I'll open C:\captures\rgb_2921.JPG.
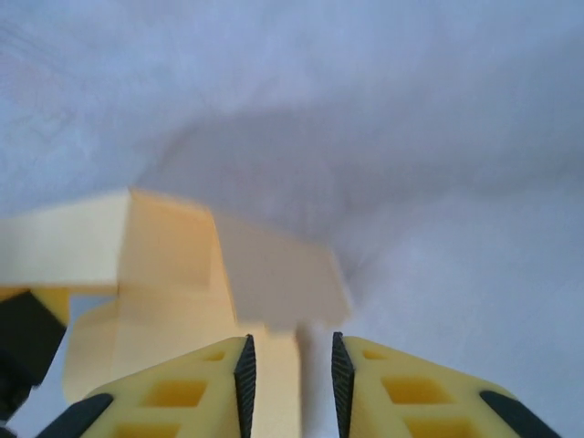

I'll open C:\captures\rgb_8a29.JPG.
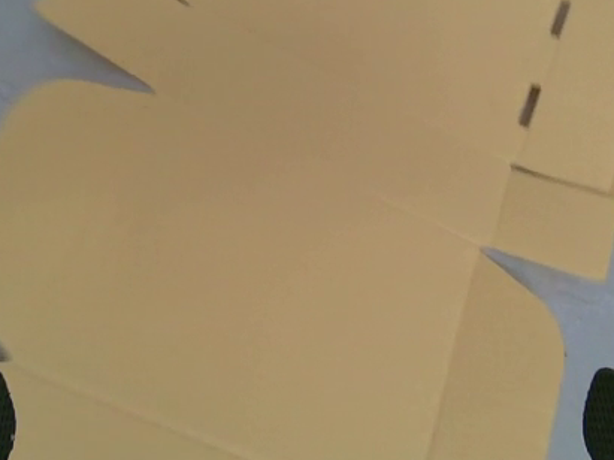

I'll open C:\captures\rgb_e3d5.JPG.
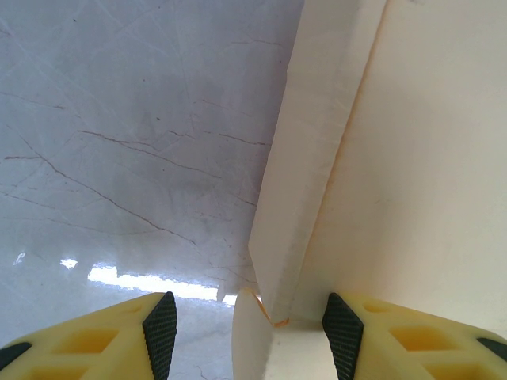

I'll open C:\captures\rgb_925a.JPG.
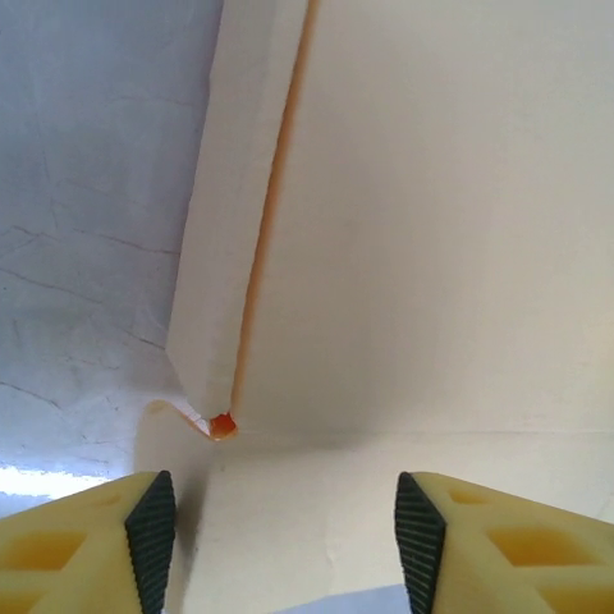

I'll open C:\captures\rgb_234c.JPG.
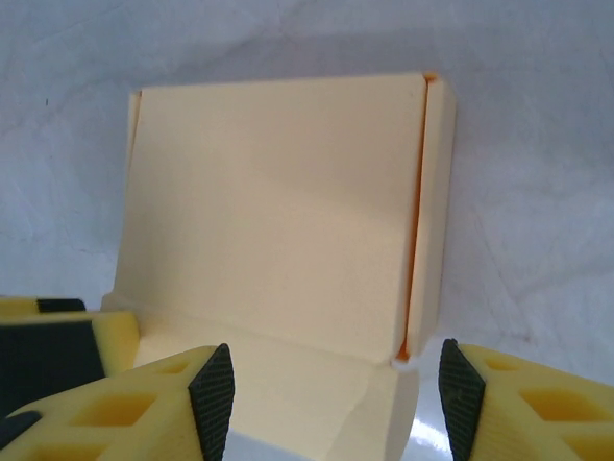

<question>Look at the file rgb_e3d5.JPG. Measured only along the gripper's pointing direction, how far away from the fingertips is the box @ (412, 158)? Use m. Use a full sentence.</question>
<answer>Along where the gripper points, the separation between its tips and the box @ (412, 158) is 0.013 m.</answer>
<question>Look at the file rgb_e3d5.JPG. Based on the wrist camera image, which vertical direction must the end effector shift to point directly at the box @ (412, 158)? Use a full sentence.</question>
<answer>To aim directly at the box @ (412, 158), the end effector must shift, in its own camera frame, up.</answer>
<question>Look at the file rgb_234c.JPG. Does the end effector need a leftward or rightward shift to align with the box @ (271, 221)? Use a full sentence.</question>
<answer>Compared with the jaws, the box @ (271, 221) is off to the left.</answer>
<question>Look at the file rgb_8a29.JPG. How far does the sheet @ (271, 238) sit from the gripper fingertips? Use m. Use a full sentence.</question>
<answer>From the end effector fingertips to the sheet @ (271, 238) it is 0.120 m.</answer>
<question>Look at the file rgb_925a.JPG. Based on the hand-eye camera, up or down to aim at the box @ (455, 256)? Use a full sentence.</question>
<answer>The gripper, to aim squarely at the box @ (455, 256), must move in the image up.</answer>
